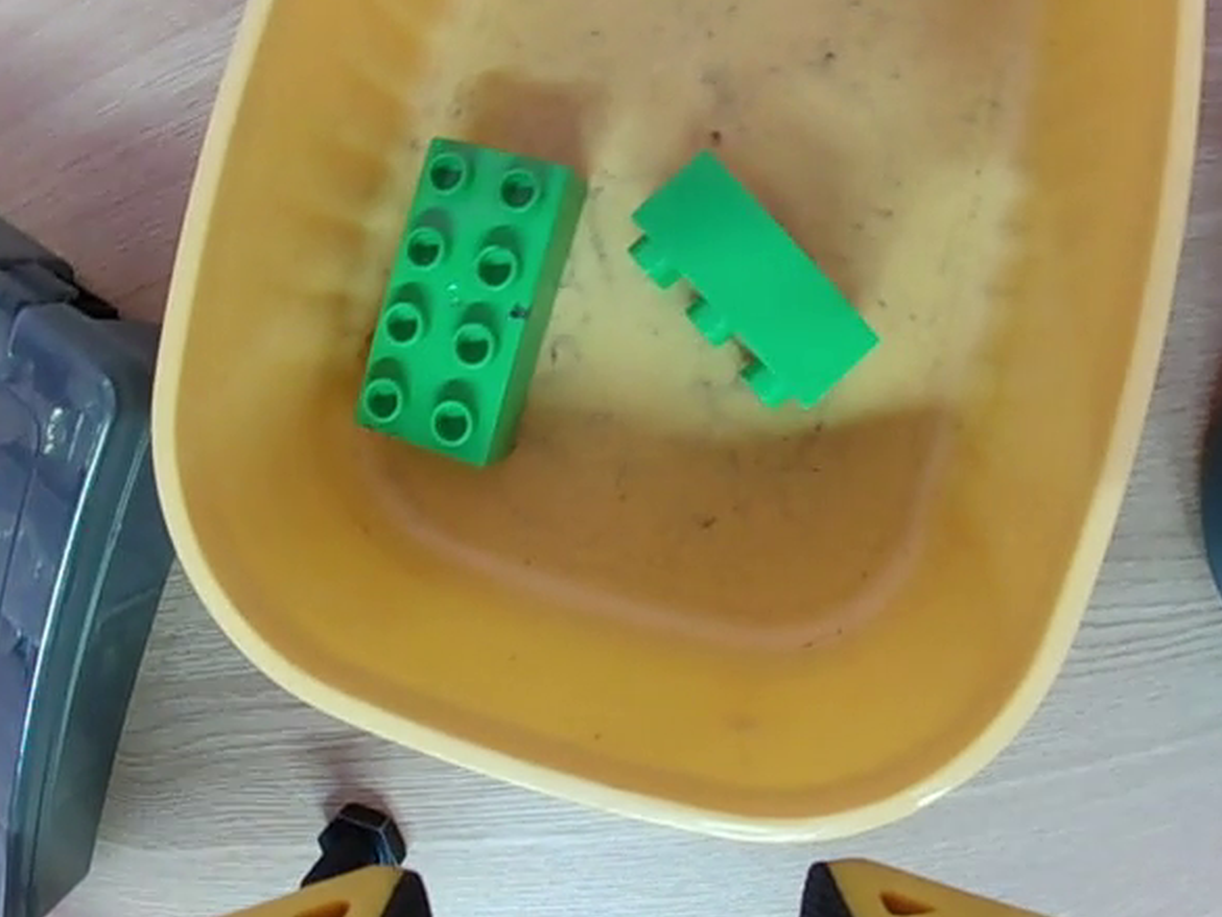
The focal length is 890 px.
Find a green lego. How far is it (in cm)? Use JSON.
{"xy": [489, 226], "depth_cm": 17.2}
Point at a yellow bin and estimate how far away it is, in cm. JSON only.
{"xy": [717, 615], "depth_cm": 19.4}
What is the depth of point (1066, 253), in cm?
14.9
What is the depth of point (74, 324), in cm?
15.8
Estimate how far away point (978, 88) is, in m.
0.172
